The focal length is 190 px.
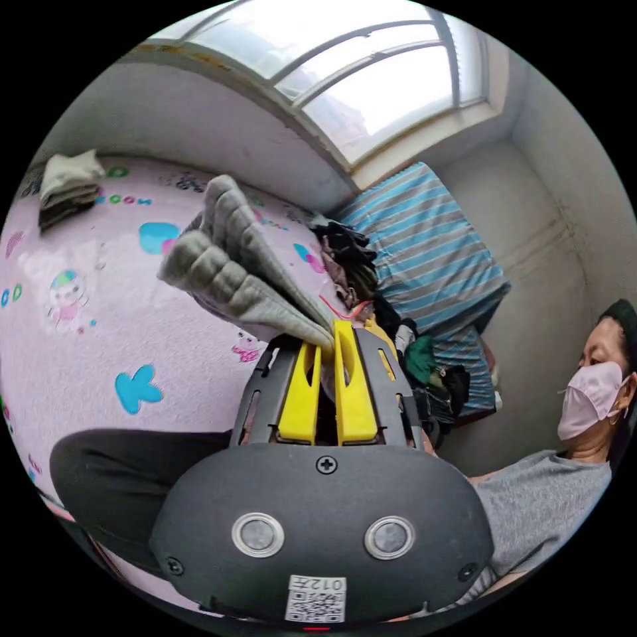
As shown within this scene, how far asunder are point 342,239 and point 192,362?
108.6cm

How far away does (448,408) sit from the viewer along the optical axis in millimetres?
1288

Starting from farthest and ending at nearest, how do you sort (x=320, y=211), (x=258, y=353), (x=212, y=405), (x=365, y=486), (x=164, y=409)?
(x=320, y=211), (x=258, y=353), (x=212, y=405), (x=164, y=409), (x=365, y=486)

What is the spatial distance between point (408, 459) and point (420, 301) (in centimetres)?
156.0

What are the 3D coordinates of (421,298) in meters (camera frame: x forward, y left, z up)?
(1.375, -0.803, 0.196)

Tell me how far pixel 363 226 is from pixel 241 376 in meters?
1.562

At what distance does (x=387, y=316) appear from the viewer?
143.7 cm

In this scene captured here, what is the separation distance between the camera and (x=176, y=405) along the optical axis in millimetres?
287

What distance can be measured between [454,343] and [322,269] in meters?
1.322

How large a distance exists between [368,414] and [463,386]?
1.811 meters

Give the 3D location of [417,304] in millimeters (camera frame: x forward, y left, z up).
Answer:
(1403, -774, 155)

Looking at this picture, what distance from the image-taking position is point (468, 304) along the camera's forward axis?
123.0 centimetres

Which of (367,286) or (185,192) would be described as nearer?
(185,192)

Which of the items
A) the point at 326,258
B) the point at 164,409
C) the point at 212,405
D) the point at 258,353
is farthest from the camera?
the point at 326,258

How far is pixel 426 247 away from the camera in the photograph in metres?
1.298

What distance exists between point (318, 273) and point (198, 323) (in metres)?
0.799

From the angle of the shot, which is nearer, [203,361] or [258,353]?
[203,361]

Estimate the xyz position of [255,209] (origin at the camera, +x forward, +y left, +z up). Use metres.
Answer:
(0.896, 0.368, 0.634)

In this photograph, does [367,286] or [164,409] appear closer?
[164,409]

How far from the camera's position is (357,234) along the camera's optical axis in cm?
127.1

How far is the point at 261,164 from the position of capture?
0.852 m

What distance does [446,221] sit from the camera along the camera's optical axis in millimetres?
1201

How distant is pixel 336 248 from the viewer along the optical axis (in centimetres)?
117.6
